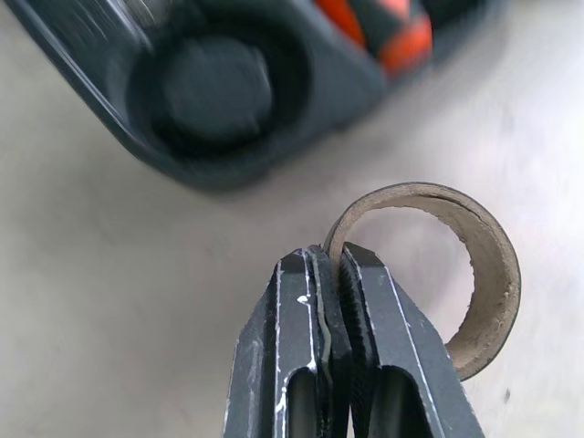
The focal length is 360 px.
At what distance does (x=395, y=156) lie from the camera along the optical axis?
0.13 meters

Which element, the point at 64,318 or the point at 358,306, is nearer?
the point at 358,306

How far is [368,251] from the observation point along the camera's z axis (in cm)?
9.0

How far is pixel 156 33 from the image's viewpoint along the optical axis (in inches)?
4.55

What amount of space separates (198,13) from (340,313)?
10.7 cm

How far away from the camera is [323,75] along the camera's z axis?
0.11 metres

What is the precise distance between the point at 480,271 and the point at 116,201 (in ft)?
0.40

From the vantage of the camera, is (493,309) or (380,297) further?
(493,309)

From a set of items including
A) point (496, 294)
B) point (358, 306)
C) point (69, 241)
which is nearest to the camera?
point (358, 306)

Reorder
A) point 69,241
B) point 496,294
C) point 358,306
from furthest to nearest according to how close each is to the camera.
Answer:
point 69,241
point 496,294
point 358,306

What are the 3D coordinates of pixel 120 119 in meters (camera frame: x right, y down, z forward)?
(-0.049, -0.030, 0.104)

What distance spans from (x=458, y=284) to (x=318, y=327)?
74 millimetres

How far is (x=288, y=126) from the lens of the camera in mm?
108

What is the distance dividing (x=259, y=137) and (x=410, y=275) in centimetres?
6.6

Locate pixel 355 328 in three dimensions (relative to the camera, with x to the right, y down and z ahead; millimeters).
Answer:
(13, 20, 67)

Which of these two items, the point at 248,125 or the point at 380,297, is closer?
the point at 380,297

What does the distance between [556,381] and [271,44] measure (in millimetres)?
140

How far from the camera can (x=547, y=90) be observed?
0.451ft

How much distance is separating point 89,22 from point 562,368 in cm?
18.6

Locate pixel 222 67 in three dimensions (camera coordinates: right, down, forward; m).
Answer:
(-0.021, -0.050, 0.115)

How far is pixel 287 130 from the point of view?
10.8 centimetres

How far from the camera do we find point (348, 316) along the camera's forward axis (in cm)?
7.2

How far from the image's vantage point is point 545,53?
0.461ft
